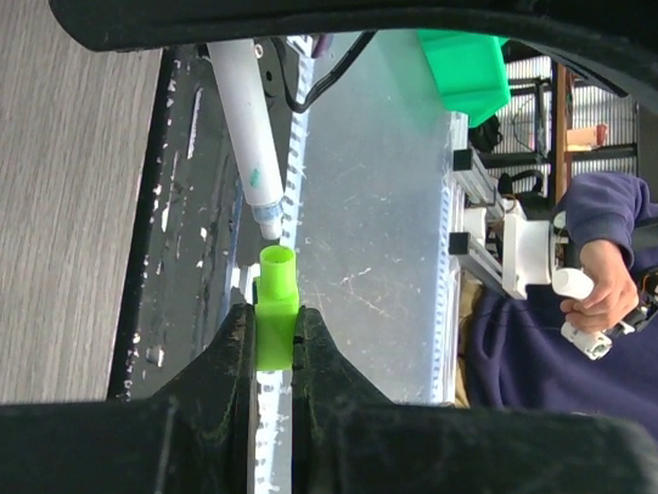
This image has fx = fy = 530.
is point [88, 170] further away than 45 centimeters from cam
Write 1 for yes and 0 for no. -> 0
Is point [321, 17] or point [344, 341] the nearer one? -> point [321, 17]
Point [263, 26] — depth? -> 9 centimeters
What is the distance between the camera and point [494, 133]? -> 341 centimeters
